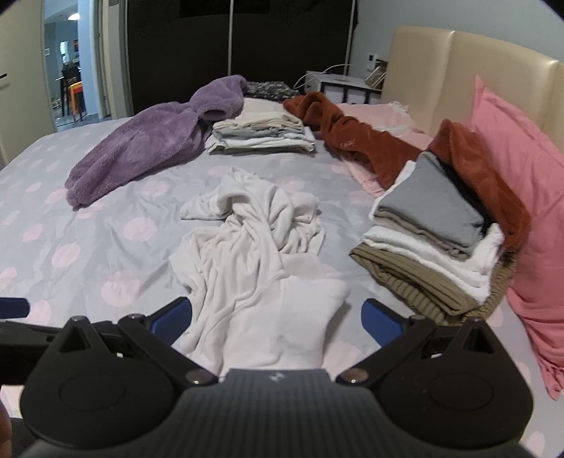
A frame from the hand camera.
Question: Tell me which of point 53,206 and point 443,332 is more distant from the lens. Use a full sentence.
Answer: Between point 53,206 and point 443,332, the object deeper in the scene is point 53,206.

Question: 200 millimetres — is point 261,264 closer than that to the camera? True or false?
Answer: false

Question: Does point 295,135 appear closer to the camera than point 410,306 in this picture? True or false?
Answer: false

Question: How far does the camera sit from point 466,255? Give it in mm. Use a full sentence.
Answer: Relative to the camera, point 466,255 sits at a depth of 323 millimetres.

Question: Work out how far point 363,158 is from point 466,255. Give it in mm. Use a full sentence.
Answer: Between point 363,158 and point 466,255, the distance is 403 millimetres.

